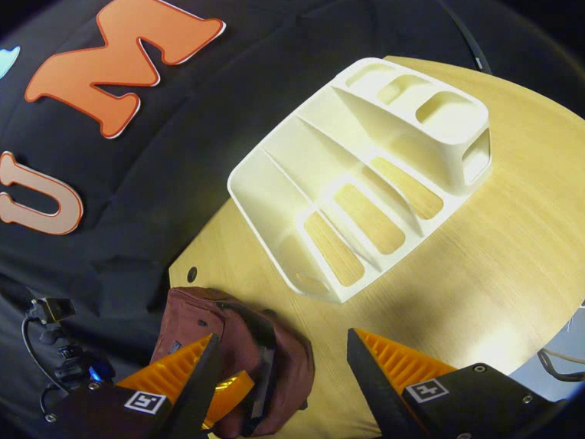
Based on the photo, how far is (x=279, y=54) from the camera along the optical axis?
41.1cm

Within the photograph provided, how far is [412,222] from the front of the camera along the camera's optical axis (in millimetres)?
322

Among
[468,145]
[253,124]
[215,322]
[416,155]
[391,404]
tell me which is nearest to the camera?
[391,404]

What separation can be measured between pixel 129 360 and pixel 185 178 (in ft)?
2.296

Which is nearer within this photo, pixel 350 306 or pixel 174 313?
pixel 350 306

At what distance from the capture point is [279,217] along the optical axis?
0.438 m

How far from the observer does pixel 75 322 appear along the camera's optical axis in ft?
1.701

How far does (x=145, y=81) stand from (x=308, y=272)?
48.9 centimetres

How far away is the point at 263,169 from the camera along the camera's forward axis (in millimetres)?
381

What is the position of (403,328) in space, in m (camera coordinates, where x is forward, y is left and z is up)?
(0.264, -0.148, -0.156)

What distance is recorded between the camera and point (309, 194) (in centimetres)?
44.3

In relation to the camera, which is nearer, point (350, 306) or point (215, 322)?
point (350, 306)

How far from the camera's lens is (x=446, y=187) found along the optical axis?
284mm

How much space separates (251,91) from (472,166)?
45.6 centimetres

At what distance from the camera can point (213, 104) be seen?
44.6 cm

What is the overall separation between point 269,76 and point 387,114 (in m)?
0.338

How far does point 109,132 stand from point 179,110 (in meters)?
0.158

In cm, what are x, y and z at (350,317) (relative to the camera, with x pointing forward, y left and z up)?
(32.2, -8.7, -16.0)

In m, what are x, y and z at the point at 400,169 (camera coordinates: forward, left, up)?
(0.373, -0.182, 0.096)

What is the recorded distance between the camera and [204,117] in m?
0.462

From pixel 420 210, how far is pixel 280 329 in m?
0.287

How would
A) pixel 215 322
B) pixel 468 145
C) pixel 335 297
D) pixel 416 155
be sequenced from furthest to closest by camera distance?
pixel 215 322 > pixel 335 297 > pixel 416 155 > pixel 468 145

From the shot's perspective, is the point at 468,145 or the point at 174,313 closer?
the point at 468,145
